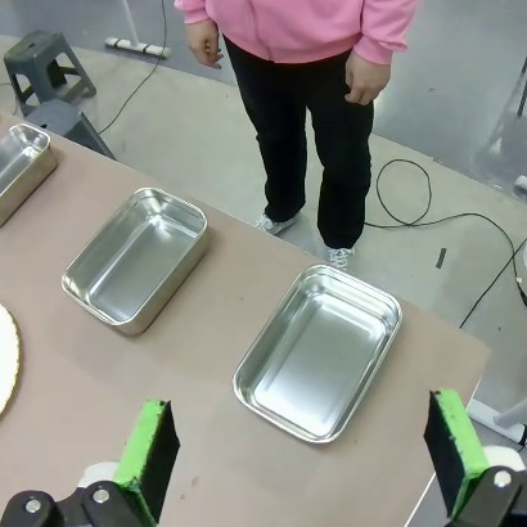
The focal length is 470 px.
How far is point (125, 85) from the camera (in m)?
2.303
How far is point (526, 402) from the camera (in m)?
1.062
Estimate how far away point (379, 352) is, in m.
0.518
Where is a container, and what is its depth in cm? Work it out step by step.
Pixel: (306, 373)
Edges: (276, 423), (360, 282)
Span in the image = √((360 − 276)² + (423 − 282)²) = 164 px
Actual span ≈ 18.8 cm
Depth = focal length × actual span / span in the image = 470 × 18.8 / 164 = 53.9 cm
